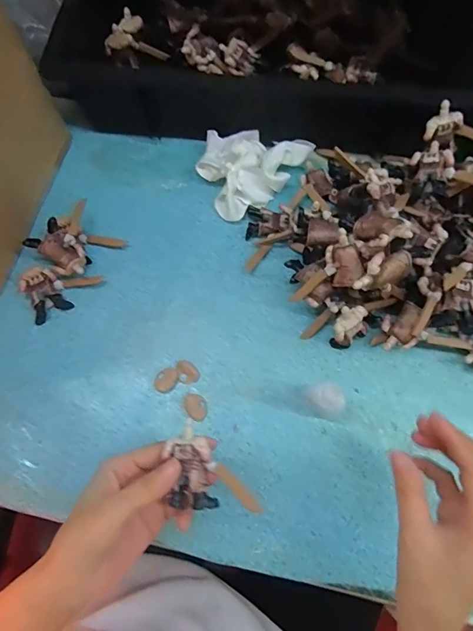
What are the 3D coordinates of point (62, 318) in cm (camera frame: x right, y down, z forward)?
(-17.6, 0.3, 40.9)

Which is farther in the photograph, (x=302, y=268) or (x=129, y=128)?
(x=129, y=128)

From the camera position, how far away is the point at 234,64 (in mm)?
473

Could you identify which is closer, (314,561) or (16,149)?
(314,561)

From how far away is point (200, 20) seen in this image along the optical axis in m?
0.481

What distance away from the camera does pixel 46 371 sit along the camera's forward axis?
391 mm

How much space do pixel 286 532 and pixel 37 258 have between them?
14.58 inches

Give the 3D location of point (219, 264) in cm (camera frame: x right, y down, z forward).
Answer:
(-1.7, -5.3, 42.2)

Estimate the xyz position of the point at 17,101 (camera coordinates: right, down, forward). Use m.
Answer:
(-0.203, -0.198, 0.374)

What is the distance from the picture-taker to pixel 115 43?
1.509ft

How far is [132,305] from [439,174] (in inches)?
12.41

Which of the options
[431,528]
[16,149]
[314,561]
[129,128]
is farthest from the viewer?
[129,128]

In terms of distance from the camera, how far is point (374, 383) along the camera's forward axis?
0.389 m

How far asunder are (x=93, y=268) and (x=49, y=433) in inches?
6.69

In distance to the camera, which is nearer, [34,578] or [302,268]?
[34,578]

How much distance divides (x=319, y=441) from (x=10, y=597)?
0.257m

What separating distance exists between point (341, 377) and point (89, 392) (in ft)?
0.786

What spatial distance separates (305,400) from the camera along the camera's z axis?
0.383 m

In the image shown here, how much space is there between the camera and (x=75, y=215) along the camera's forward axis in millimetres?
413

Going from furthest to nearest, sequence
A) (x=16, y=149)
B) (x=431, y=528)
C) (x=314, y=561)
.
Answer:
(x=16, y=149) > (x=314, y=561) > (x=431, y=528)

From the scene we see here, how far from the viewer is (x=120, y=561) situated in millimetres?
278

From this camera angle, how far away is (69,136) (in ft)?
1.529

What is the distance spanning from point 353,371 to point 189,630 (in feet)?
0.930
